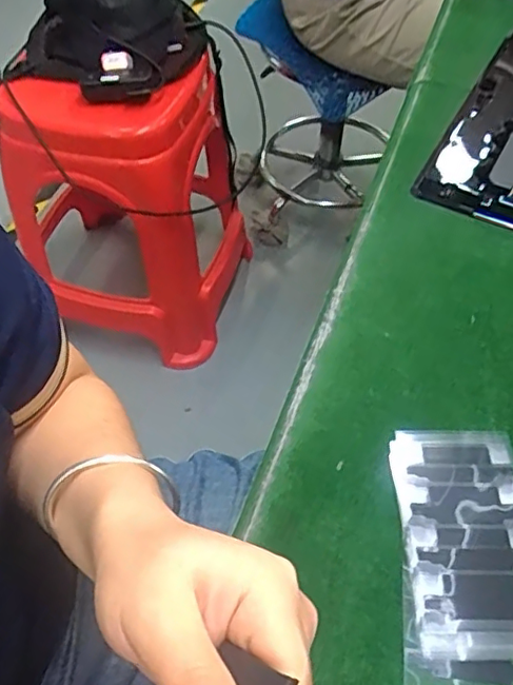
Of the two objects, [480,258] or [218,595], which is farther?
[480,258]

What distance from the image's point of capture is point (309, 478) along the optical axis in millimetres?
294

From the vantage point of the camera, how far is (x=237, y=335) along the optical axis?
5.827ft

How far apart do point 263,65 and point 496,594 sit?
1175mm

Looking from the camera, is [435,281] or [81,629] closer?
[435,281]

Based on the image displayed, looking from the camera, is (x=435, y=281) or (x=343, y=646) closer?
(x=343, y=646)

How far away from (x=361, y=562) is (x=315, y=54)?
1054 millimetres

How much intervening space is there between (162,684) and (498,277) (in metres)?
0.30

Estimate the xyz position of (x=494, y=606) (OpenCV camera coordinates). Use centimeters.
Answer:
(10.2, 11.3, 25.9)

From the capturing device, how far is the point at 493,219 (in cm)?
40.3

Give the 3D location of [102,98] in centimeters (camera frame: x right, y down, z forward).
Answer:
(-22.9, -35.9, 94.8)

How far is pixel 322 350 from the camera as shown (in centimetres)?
34.1

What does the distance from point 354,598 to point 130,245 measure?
4.107 ft

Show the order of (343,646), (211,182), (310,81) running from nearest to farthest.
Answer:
(343,646), (310,81), (211,182)

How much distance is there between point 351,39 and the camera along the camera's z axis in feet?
3.64

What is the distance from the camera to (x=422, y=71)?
0.50 m

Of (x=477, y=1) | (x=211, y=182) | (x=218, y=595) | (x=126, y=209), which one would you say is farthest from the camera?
(x=211, y=182)

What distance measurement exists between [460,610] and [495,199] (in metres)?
0.26

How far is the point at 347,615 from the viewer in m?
0.26

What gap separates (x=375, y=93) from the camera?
3.771 ft

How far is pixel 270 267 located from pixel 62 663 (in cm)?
129.5

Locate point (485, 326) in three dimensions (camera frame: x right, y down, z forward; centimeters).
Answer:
(12.8, -0.8, 35.3)

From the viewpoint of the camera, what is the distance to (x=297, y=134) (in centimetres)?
150.4
